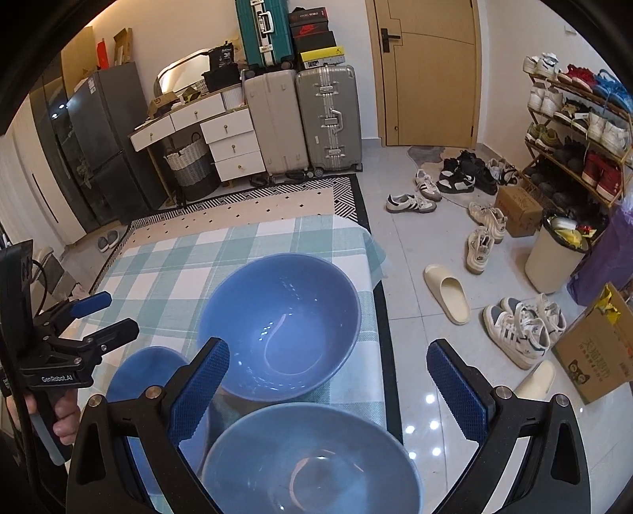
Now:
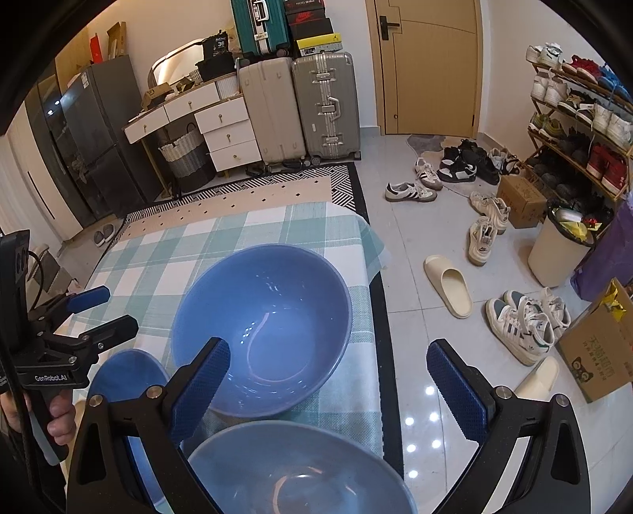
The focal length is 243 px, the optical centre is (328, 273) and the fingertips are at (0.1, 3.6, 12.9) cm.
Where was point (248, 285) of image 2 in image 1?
[265, 290]
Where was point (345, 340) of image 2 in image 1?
[354, 337]
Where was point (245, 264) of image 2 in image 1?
[264, 270]
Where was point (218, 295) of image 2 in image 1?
[239, 298]
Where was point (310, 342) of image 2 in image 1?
[322, 339]
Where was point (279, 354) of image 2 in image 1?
[294, 350]
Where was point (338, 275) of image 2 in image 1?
[347, 280]
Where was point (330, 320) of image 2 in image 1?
[340, 320]
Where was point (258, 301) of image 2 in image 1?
[275, 304]
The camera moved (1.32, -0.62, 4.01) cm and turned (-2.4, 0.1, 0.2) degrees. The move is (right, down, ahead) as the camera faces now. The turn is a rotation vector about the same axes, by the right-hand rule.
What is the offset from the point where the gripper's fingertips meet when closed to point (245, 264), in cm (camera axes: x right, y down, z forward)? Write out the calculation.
Same point in image 1: (264, 270)
Lens distortion: too large to triangulate
Estimated depth ≈ 28.4 cm
Right of the camera ≈ -10.2 cm
Down from the camera ≈ -1.1 cm
From the fingertips = (right, down, depth) - fingertips = (-10.2, -1.1, 28.4) - (0.1, 3.6, 12.9) = (-10.3, -4.7, 15.5) cm
Between the fingers? no
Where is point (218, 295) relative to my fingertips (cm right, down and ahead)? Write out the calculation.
Same point in image 1: (239, 298)
Lens distortion: too large to triangulate
Estimated depth ≈ 27.4 cm
Right of the camera ≈ -13.4 cm
Down from the camera ≈ 2.7 cm
From the fingertips = (right, down, depth) - fingertips = (-13.4, 2.7, 27.4) - (0.1, 3.6, 12.9) = (-13.5, -0.9, 14.5) cm
Between the fingers? no
